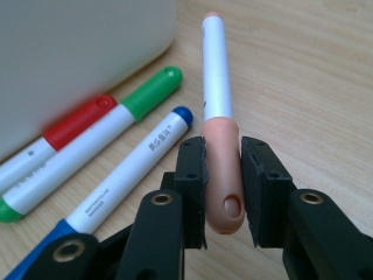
Operator: What's the range from the camera to the peach-capped marker @ (219,125)?
Robot: Its depth is about 4.0in.
Operator: How far away from the viewer does the spot at (2,241) sit?
Robot: The depth is 5.5in.
Operator: Tell me how far into the scene the spot at (95,215) sits, measured from the camera.
Robot: Roughly 5.1in.
Operator: Depth check: which is nearer the camera, the spot at (249,187) or the spot at (89,193)?
Robot: That would be the spot at (249,187).
Operator: What is the Euclidean distance between the peach-capped marker @ (219,125) and the spot at (89,193)?
Robot: Roughly 3.6in.
Operator: Please verify whether the lens is less than 3in from the spot at (294,219). Return a boolean.
Robot: True
Operator: Quick one: depth of the spot at (28,70)?
Robot: It's roughly 5.1in from the lens.
